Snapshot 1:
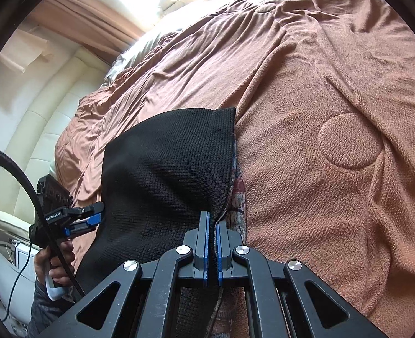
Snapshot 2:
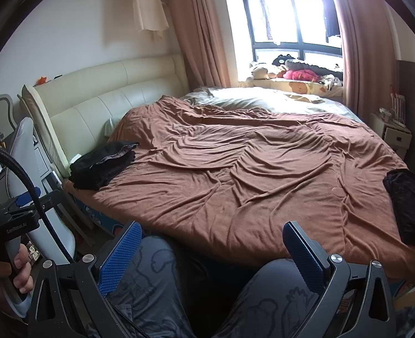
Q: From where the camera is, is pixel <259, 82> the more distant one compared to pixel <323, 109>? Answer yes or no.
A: Yes
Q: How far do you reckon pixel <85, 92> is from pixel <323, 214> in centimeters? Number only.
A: 140
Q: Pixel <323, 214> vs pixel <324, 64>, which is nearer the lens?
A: pixel <323, 214>
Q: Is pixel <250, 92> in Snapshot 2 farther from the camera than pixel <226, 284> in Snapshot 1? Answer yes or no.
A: Yes
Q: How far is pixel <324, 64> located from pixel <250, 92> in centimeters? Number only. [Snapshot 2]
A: 169
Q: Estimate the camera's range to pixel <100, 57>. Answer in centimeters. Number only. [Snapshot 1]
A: 121
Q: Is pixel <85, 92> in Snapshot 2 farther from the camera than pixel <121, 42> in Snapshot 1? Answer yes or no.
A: No
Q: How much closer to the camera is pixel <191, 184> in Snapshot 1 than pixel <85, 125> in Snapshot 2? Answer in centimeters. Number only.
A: 72
